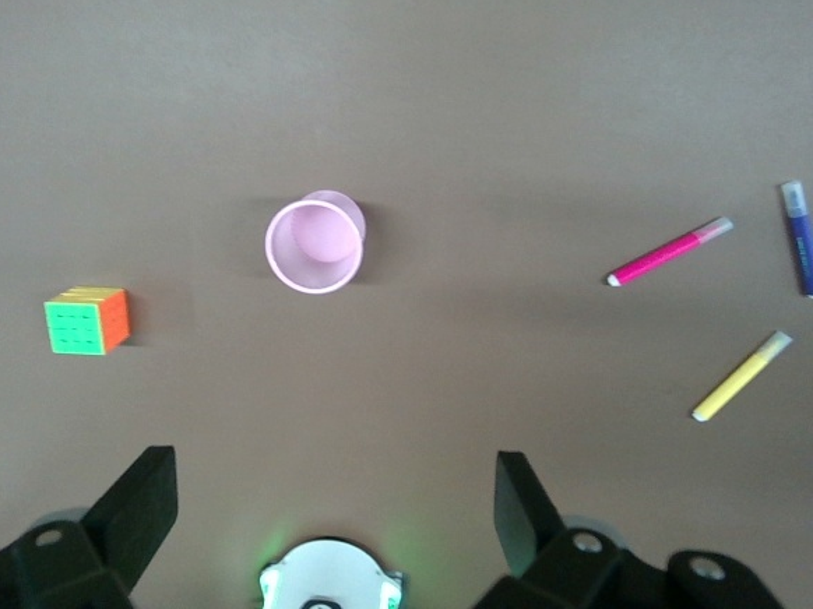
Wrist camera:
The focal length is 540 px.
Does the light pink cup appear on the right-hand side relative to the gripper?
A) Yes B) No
B
